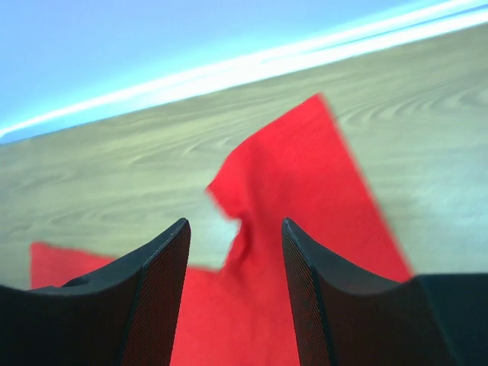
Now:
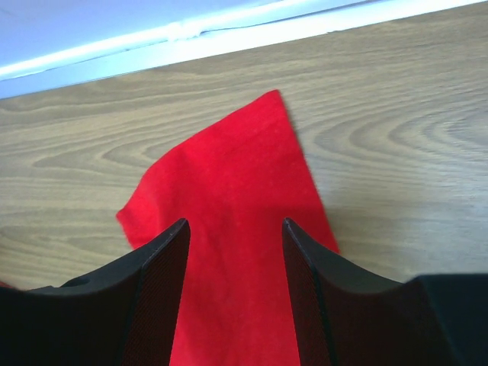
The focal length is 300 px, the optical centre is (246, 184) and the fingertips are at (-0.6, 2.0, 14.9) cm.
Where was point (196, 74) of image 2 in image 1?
[261, 88]
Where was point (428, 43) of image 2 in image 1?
[414, 57]
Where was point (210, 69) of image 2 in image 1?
[272, 83]
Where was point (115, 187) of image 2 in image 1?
[202, 170]
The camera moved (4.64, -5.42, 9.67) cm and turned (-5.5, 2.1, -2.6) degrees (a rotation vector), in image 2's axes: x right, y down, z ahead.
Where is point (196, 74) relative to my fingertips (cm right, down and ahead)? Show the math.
Match in image 1: (261, 88)
Lens distortion: small
With the camera's turn undone = (261, 88) rotated by (5.5, -2.1, 2.6) degrees = (255, 56)
Parallax in x = 255 − 196 = 59 px
Pixels from centre = 255 − 246 = 9 px
Depth = (focal length × move right − pixels from centre × move ahead) / parallax = (300 × 4.64 − 9 × 9.67) / 59 = (1392 − 87.03) / 59 = 1304.97 / 59 = 22.1 cm
Right of the camera = (x − centre x) × depth / focal length = (196 − 246) × 22.1 / 300 = -3.7 cm
Down from the camera = (y − centre y) × depth / focal length = (74 − 184) × 22.1 / 300 = -8.1 cm
From the fingertips = (right, down, depth) − fingertips = (-3.7, -8.1, 22.1) − (-0.6, 2.0, 14.9) = (-3.1, -10.1, 7.2) cm
Would the fingertips close on that exact spot? no
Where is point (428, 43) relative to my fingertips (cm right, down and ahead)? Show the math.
Match in image 1: (414, 57)
Lens distortion: small, but the shift is too small to rely on once the turn is undone
Depth by eye ≈ 15.2 cm
Right of the camera ≈ 9.4 cm
Down from the camera ≈ -7.2 cm
From the fingertips = (right, down, depth) − fingertips = (9.4, -7.2, 15.2) − (-0.6, 2.0, 14.9) = (10.0, -9.2, 0.3) cm
Would the fingertips close on that exact spot? no
